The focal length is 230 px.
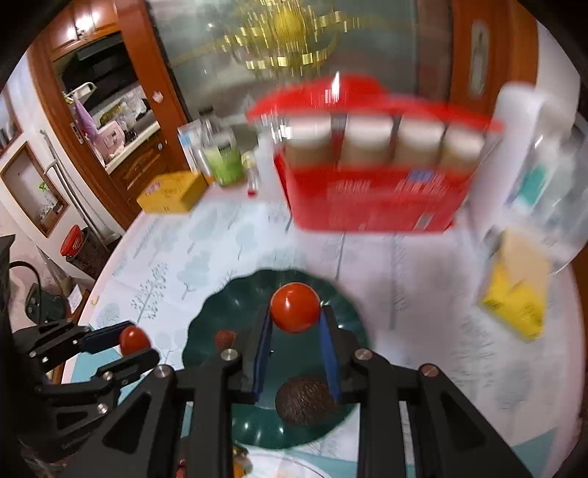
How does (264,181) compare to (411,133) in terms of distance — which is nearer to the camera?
(411,133)

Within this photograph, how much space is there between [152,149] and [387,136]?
59.58 inches

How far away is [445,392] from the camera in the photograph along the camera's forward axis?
0.168ft

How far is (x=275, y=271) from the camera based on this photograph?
315 millimetres

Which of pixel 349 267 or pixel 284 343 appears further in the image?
pixel 349 267

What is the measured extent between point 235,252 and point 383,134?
0.967 ft

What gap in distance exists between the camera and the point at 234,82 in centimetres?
38.1

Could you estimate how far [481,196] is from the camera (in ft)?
0.883

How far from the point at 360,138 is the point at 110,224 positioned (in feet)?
5.178

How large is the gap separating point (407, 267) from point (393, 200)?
0.352ft

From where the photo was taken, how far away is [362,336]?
0.245m

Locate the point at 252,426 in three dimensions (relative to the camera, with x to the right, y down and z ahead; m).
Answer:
(-0.052, 0.210, 0.209)

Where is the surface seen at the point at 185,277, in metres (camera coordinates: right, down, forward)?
(-0.195, 0.044, 0.366)

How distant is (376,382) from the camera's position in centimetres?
6.2

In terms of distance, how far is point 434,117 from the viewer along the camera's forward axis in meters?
0.188

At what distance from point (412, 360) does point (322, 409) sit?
0.450 ft

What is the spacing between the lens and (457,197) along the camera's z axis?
0.825 ft

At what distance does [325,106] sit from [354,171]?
0.083m

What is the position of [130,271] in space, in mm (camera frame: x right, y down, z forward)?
(-364, 42, 399)

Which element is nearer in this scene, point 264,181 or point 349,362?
point 349,362

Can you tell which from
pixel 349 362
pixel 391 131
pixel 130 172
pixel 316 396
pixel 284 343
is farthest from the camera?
pixel 130 172

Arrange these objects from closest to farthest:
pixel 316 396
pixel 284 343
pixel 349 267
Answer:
pixel 316 396, pixel 284 343, pixel 349 267

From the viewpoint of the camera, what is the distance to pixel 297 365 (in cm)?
25.4
